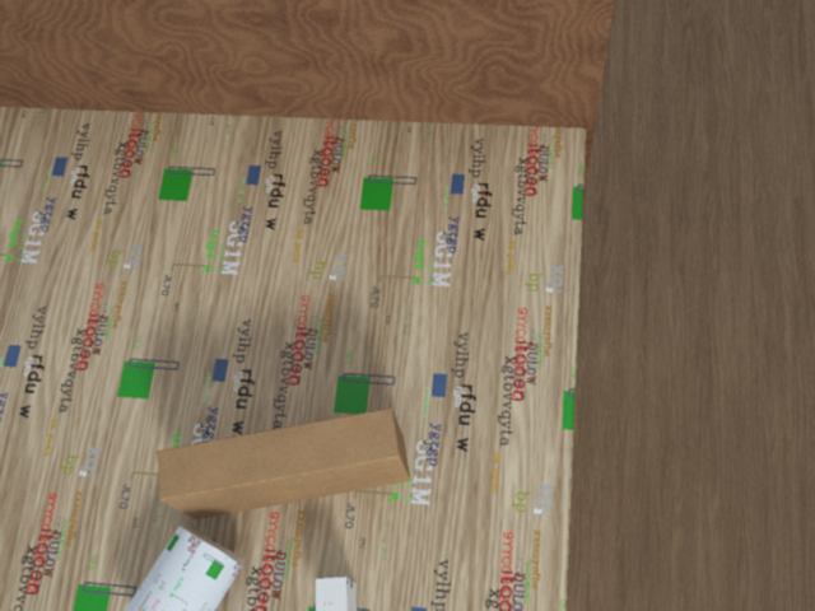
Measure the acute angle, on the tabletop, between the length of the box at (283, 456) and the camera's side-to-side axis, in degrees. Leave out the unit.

9

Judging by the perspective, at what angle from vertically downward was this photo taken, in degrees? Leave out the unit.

22

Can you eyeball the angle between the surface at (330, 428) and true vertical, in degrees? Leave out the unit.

90

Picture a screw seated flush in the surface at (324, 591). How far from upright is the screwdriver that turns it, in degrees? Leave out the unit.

0

